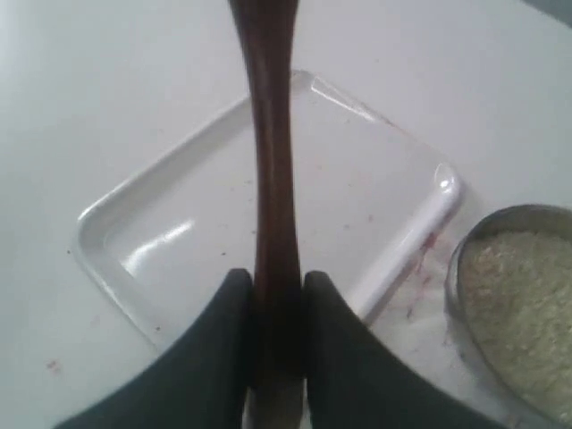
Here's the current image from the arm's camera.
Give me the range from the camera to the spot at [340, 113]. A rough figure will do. 42 cm
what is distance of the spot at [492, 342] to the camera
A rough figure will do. 25 cm
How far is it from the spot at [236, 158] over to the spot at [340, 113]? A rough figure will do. 11 cm
